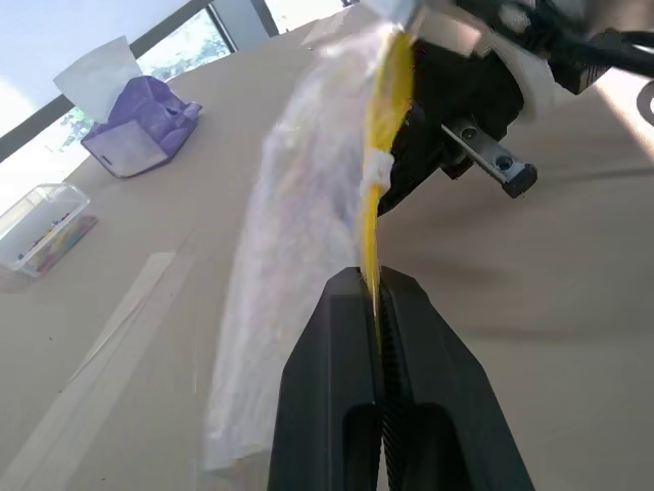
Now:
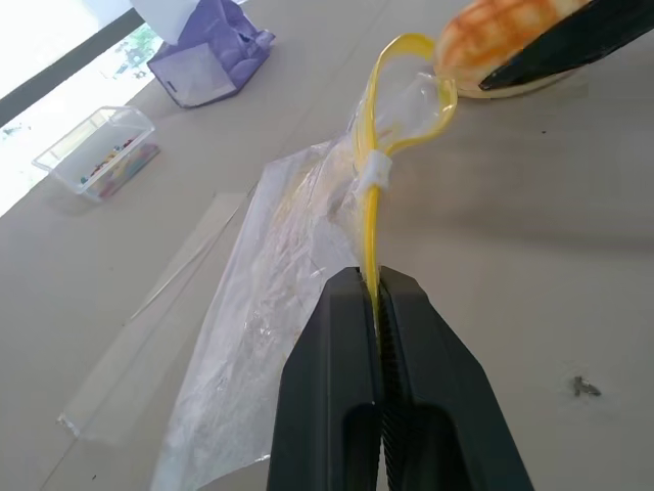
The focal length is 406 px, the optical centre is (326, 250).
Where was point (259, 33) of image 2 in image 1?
[186, 105]
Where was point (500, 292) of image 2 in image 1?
hidden
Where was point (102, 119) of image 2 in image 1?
[39, 196]
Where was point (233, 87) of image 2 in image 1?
[165, 156]
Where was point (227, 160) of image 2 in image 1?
[159, 223]
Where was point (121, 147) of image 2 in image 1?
[58, 221]
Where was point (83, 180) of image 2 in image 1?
[20, 256]
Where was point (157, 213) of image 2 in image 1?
[95, 279]
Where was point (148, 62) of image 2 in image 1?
[82, 141]
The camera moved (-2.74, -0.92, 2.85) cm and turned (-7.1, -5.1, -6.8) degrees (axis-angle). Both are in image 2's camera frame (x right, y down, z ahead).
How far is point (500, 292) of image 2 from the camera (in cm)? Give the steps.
Same point in image 1: hidden, so can't triangulate
Depth by eye ~ 15.5 cm
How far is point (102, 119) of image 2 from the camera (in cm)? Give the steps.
Same point in image 1: (39, 196)
Lens distortion: small
With the camera's turn undone = (39, 196) rotated by (7.1, 5.1, 6.8) degrees = (94, 117)
Disparity in x = 94 - 102 = -8 px, too small to triangulate
Depth by eye ~ 44.3 cm
